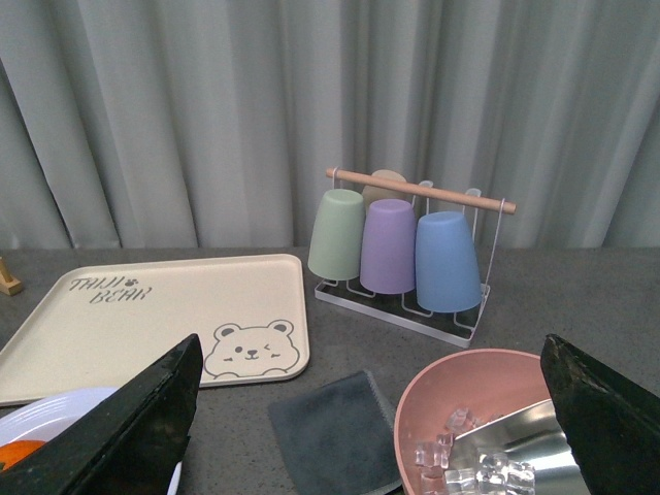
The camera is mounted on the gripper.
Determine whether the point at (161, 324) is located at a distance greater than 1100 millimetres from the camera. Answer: No.
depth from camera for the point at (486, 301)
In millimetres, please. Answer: 601 millimetres from the camera.
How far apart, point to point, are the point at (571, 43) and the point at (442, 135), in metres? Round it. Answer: 0.22 metres or so.
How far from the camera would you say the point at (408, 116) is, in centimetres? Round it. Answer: Roughly 65 centimetres.
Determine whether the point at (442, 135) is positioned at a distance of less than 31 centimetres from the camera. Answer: No.
